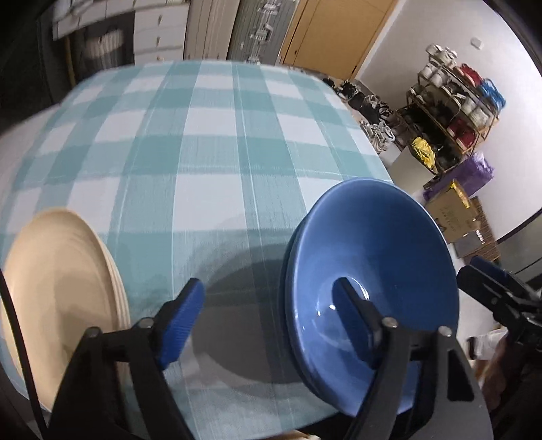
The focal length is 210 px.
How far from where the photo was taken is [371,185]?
142 mm

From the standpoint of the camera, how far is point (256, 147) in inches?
10.77

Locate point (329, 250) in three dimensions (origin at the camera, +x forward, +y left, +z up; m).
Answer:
(0.169, -0.051, -0.022)

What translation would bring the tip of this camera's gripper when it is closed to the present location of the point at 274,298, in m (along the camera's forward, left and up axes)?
(0.058, -0.006, -0.035)

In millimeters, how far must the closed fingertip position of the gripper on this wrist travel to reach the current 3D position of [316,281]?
57

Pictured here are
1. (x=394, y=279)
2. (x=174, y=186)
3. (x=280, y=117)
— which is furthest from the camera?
(x=280, y=117)

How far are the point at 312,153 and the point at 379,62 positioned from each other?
7.581 ft

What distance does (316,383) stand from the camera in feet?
0.23

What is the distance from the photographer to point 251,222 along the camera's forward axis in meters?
0.22

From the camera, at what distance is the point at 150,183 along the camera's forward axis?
20.7 cm

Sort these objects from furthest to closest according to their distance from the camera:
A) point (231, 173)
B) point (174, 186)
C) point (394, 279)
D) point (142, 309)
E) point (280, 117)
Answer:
point (280, 117) > point (231, 173) > point (174, 186) > point (394, 279) > point (142, 309)

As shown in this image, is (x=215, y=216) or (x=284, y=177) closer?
(x=215, y=216)

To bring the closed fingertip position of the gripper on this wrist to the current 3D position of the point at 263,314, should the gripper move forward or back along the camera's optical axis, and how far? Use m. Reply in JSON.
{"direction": "forward", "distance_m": 0.048}

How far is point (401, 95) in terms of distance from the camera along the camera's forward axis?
1391mm

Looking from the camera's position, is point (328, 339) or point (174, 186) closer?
point (328, 339)

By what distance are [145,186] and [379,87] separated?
238.2 centimetres

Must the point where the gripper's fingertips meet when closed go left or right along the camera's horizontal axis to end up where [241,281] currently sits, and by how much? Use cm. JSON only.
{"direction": "left", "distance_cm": 2.6}

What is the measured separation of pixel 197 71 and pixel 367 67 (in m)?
2.32

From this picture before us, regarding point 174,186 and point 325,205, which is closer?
point 325,205

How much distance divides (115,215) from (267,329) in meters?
0.20

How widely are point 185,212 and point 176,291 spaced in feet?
0.27

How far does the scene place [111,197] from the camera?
18.6cm

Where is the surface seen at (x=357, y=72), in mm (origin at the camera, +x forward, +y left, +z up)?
(1752, -1009, 1749)

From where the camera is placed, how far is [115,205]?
0.18m

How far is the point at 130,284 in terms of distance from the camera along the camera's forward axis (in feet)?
0.51

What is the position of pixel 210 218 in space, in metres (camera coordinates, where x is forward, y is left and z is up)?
(0.209, 0.060, 0.007)

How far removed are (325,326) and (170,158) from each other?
0.25m
